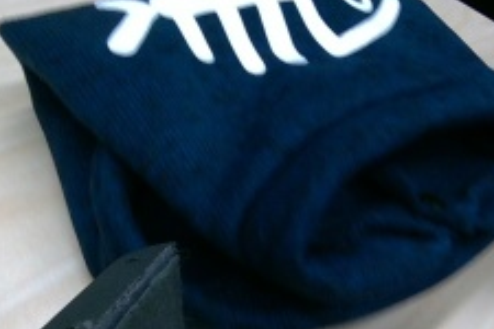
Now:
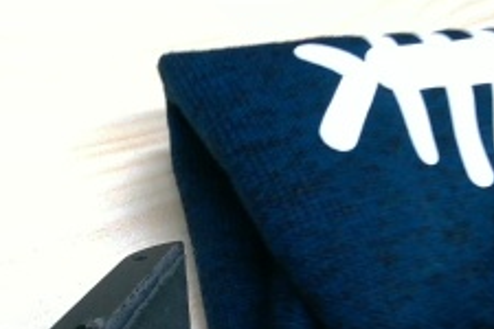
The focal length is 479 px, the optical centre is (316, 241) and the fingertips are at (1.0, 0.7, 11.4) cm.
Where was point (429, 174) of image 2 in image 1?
[208, 69]
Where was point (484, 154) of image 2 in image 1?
[255, 52]
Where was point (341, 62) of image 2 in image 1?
[129, 6]
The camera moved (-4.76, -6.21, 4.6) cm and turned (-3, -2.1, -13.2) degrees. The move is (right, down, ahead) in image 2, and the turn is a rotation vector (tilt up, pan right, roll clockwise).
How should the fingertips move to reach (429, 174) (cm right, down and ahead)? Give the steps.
Same point in image 1: (208, 69)
Lens distortion: small
With the camera's turn undone = (208, 69) rotated by (3, 2.1, 13.2) degrees = (270, 23)
Shift in x = 270 - 429 = -159 px
Pixels from centre = 270 - 316 = -46 px
Depth = (focal length · move right - pixels from centre · move ahead) / shift = (479 · (-4.76) - (-46) · 4.6) / (-159) = (-2280.04 - (-211.6)) / (-159) = -2068.44 / (-159) = 13.0 cm
Right of the camera = (x - centre x) · depth / focal length = (429 - 316) · 13.0 / 479 = 3.1 cm
Down from the camera = (y - centre y) · depth / focal length = (174 - 241) · 13.0 / 479 = -1.8 cm
Offset = (right, down, depth) - fingertips = (3.1, -1.8, 13.0) - (1.0, 0.7, 11.4) = (2.1, -2.5, 1.6) cm
Between the fingers? no
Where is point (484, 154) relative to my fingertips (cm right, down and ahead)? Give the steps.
Same point in image 1: (255, 52)
Lens distortion: small
With the camera's turn undone = (255, 52) rotated by (3, 2.1, 13.2) degrees = (320, 16)
Shift in x = 320 - 484 = -164 px
Pixels from centre = 320 - 316 = 4 px
Depth = (focal length · move right - pixels from centre · move ahead) / shift = (479 · (-4.76) - 4 · 4.6) / (-164) = (-2280.04 - 18.4) / (-164) = -2298.44 / (-164) = 14.0 cm
Right of the camera = (x - centre x) · depth / focal length = (484 - 316) · 14.0 / 479 = 4.9 cm
Down from the camera = (y - centre y) · depth / focal length = (154 - 241) · 14.0 / 479 = -2.5 cm
Offset = (right, down, depth) - fingertips = (4.9, -2.5, 14.0) - (1.0, 0.7, 11.4) = (3.9, -3.2, 2.6) cm
Between the fingers? no
